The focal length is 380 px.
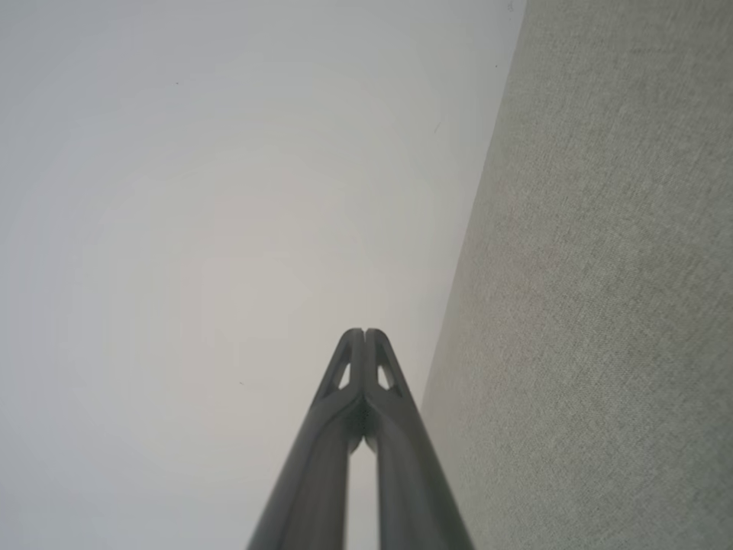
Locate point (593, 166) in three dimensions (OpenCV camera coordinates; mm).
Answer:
(114, -54, 189)

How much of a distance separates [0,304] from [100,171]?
257 millimetres

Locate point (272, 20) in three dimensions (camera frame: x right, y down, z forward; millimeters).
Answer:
(-114, -312, 454)

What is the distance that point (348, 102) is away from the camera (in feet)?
1.622

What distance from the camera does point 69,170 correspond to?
48.0 centimetres

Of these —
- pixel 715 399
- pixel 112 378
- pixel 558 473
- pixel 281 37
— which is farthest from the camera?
pixel 112 378

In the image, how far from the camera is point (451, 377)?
1.299 ft

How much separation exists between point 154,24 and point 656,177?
1.745ft

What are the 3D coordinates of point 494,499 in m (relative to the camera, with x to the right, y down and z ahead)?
(0.094, 0.166, 0.278)

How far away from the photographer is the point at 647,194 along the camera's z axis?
0.507ft

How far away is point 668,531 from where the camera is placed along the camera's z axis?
0.454 ft

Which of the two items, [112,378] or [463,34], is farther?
[112,378]

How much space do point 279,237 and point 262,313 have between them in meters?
0.127

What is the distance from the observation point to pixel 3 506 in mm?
670

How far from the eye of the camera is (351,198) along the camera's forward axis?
0.521m

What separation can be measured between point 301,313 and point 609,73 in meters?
0.483

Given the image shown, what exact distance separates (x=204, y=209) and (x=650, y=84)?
49.4cm

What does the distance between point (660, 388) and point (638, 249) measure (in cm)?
5.6

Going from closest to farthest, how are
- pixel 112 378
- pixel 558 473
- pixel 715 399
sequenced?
1. pixel 715 399
2. pixel 558 473
3. pixel 112 378

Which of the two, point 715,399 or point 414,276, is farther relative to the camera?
point 414,276

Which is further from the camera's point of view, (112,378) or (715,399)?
(112,378)

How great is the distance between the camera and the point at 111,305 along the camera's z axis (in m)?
0.548

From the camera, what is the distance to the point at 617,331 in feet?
0.549
